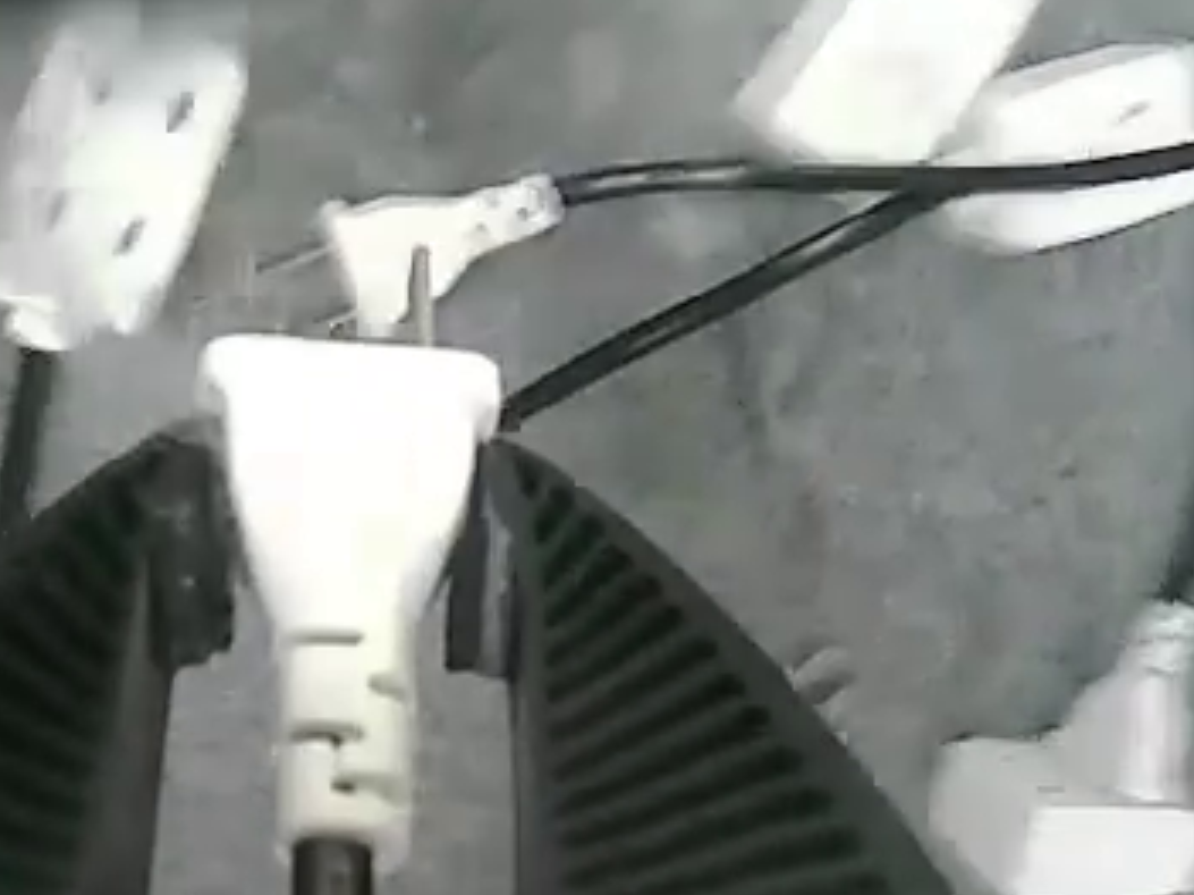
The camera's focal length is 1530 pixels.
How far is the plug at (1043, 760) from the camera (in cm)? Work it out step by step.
Real size: about 4.8 cm
Edges: (936, 769), (1186, 749)
Size in the image = sqrt((1186 - 936)^2 + (769 - 749)^2) = 251 px
Distance = focal length * real size / size in the image = 1530 * 4.8 / 251 = 29.3 cm
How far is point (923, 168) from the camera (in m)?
0.26
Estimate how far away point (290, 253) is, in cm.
26.3
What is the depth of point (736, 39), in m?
0.28
